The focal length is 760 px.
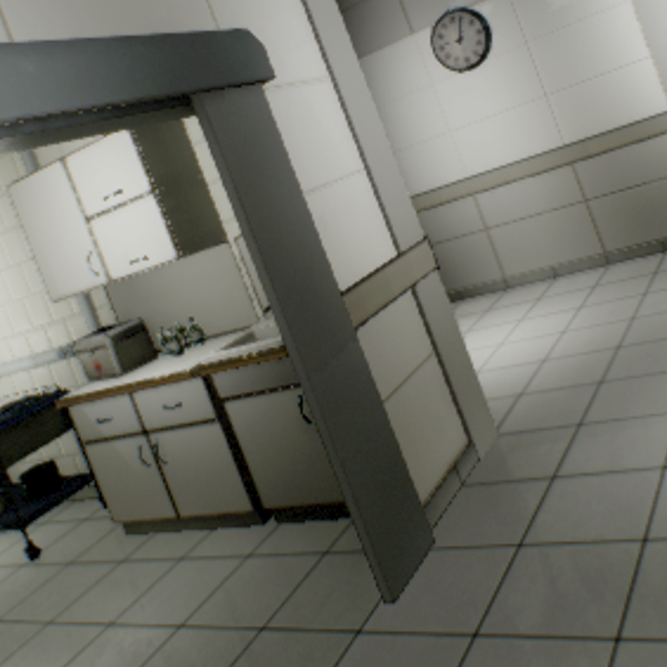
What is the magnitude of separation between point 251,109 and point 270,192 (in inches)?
14.1

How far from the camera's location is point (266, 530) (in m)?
4.34

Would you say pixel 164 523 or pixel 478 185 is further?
pixel 478 185

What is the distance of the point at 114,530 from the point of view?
5274 mm

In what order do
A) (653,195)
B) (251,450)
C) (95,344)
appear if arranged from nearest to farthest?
(251,450)
(95,344)
(653,195)

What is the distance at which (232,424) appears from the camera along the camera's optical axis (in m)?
4.21

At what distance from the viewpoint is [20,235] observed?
5528 mm

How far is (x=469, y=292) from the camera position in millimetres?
7518

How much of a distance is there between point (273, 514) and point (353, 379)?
1.38 metres

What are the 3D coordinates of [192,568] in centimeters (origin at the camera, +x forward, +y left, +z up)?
(427, 71, -115)

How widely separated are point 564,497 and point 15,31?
111 inches

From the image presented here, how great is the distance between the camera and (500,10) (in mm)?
6269

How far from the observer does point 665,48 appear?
5.71 m

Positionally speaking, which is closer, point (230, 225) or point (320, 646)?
point (320, 646)

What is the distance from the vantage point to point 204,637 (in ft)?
11.7

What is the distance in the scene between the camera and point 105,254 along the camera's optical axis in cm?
449

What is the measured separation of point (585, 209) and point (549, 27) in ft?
5.40

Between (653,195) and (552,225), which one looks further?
(552,225)

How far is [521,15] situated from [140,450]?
184 inches

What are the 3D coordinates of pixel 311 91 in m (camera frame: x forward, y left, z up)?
(3.51, 0.11, 1.18)

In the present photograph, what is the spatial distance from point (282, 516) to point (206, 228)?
1625 mm

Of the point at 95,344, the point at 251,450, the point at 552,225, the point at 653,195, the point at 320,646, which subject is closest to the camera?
the point at 320,646

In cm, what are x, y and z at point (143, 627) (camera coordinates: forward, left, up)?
(388, 87, -130)
